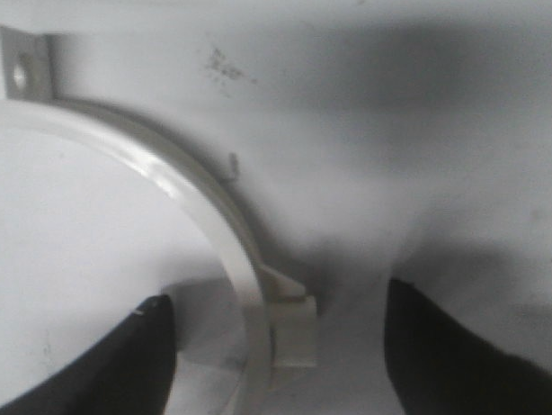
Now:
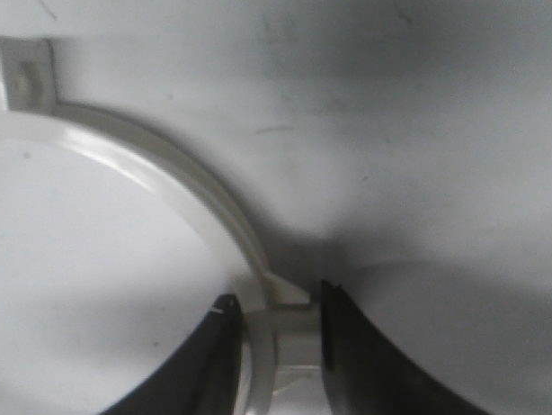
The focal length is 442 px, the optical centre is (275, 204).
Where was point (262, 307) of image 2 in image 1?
moved
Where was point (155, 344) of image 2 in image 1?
out of view
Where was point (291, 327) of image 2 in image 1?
moved
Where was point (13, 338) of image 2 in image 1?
out of view
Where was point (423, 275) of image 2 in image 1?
out of view
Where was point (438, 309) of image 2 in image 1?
out of view
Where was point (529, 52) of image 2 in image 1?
out of view
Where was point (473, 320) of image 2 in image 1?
out of view
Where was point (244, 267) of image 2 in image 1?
moved
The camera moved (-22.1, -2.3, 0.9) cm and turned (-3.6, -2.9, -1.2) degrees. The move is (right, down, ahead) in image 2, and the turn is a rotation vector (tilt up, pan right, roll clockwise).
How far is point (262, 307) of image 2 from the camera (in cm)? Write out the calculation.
In image 1: it moved, so can't triangulate
Depth by eye ≈ 10.3 cm
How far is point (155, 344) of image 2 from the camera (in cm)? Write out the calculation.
In image 1: out of view, so can't triangulate
Depth by eye ≈ 13.5 cm
